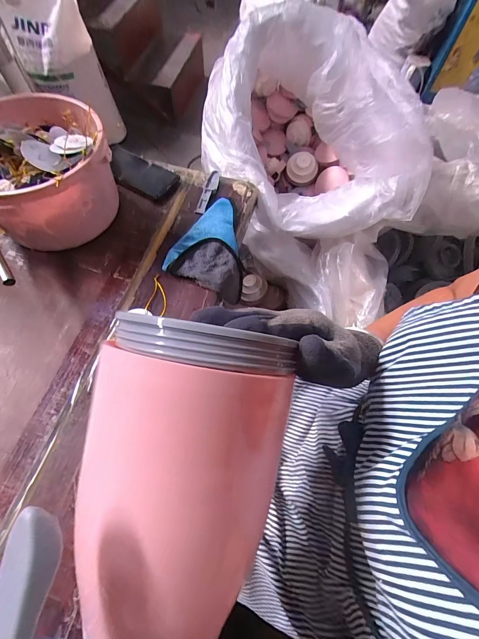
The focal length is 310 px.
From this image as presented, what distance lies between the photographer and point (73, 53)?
1352 millimetres

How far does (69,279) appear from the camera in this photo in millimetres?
494

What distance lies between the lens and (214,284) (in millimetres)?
494

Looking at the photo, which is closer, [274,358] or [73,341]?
[274,358]

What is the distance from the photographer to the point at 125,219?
548 mm

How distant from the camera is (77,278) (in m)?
0.494

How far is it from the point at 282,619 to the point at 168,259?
0.502 meters

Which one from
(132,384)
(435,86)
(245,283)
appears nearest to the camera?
(132,384)

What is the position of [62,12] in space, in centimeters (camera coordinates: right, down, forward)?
(-70.9, -123.2, 124.0)

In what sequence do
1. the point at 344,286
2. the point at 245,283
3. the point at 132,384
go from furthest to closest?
the point at 245,283
the point at 344,286
the point at 132,384

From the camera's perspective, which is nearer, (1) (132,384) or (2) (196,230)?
(1) (132,384)

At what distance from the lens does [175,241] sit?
0.544 m

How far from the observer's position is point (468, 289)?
1.200 feet

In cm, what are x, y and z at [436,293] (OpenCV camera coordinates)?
(25.0, -3.3, 39.1)

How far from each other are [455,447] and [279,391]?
0.355 feet

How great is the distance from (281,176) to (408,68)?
1.228 metres

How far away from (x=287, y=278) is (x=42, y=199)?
1.585ft

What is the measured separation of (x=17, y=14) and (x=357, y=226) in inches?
63.00

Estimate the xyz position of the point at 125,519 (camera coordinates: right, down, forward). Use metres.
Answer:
(-0.061, 0.107, 0.165)

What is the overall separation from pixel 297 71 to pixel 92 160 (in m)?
0.570

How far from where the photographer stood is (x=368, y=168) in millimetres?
600

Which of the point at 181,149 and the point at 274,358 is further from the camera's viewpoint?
the point at 181,149

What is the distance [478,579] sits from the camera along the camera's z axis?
15.9 cm
